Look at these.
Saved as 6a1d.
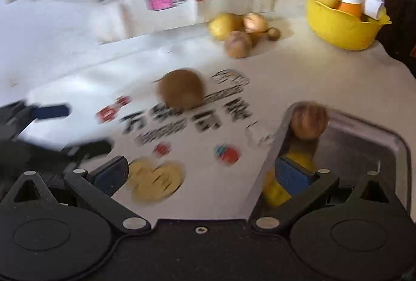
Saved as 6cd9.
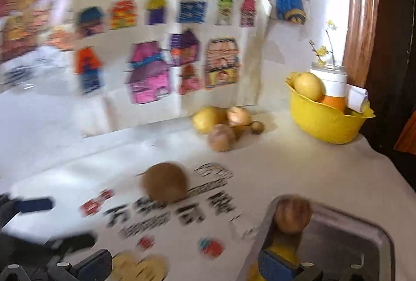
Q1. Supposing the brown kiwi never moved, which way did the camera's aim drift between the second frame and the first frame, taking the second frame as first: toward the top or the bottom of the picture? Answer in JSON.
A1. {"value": "the bottom"}

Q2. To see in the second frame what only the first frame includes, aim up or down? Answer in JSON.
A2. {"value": "down"}

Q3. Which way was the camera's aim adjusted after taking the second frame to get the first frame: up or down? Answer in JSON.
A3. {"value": "down"}

